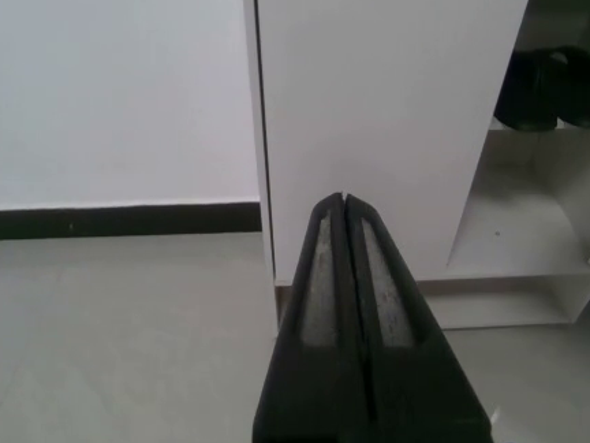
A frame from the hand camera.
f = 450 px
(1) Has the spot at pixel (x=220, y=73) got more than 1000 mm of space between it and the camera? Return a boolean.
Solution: false
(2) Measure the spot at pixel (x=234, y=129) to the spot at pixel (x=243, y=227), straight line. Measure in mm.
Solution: 187
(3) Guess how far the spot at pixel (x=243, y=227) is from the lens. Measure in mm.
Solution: 797
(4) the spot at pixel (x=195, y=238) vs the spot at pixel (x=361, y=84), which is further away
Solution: spot at pixel (x=195, y=238)
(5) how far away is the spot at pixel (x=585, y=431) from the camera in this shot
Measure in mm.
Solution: 564
